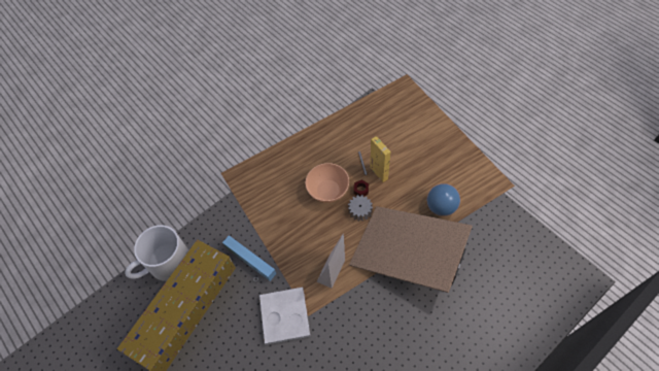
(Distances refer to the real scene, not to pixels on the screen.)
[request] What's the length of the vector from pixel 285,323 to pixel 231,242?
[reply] 8 in
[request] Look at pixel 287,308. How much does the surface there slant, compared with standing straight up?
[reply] 89°
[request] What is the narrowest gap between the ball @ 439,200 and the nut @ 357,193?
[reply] 5 in
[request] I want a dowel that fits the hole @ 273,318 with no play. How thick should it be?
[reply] 1 in
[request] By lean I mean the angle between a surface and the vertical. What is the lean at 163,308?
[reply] 90°
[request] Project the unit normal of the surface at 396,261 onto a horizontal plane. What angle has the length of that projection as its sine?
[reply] 19°
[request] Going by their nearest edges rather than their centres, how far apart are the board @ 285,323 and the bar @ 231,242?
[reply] 1 in
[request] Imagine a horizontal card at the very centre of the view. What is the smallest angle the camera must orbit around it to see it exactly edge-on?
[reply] 60°
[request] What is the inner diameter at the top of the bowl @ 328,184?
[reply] 4 in
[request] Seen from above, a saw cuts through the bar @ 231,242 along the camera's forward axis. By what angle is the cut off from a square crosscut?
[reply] 37°
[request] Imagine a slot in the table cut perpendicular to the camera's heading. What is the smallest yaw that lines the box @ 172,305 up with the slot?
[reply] 61°
